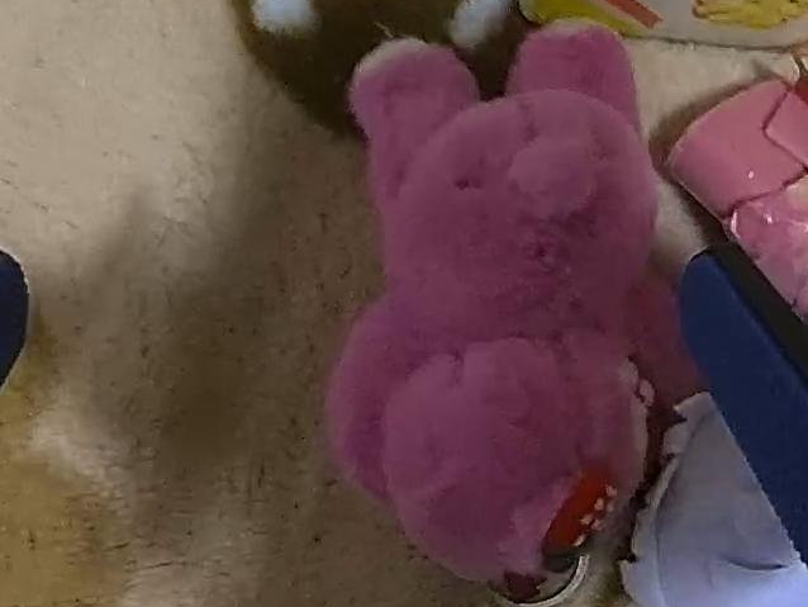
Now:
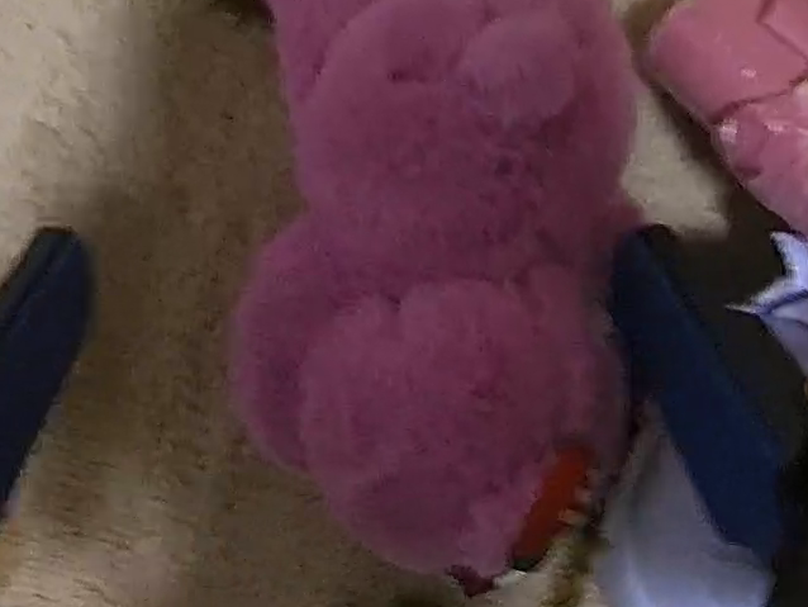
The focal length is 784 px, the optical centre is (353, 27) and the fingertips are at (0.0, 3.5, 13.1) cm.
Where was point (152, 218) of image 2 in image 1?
[260, 299]
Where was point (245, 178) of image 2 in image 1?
[337, 265]
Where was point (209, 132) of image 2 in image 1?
[308, 228]
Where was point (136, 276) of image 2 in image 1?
[244, 348]
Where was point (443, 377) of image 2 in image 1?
[491, 412]
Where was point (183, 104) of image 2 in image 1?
[287, 205]
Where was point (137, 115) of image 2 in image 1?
[250, 214]
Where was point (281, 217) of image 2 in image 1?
[369, 295]
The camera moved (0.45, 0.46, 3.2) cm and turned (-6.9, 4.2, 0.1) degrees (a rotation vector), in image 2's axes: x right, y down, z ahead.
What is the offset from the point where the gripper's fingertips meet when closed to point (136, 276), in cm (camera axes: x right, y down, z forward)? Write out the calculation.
In image 1: (244, 348)
Lens distortion: too large to triangulate
Depth ≈ 13.7 cm
Right of the camera ≈ -4.1 cm
Down from the camera ≈ 4.7 cm
Offset = (right, down, depth) − fingertips = (-4.1, 4.7, 13.7) − (0.0, 3.5, 13.1) = (-4.1, 1.2, 0.6) cm
Would the fingertips close on that exact spot? maybe
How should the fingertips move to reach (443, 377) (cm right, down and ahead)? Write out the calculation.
In image 1: (491, 412)
Lens distortion: too large to triangulate
Depth ≈ 9.1 cm
Right of the camera ≈ 1.1 cm
Down from the camera ≈ 4.4 cm
Offset = (right, down, depth) − fingertips = (1.1, 4.4, 9.1) − (0.0, 3.5, 13.1) = (1.1, 0.9, -4.0) cm
Would the fingertips close on that exact spot? maybe
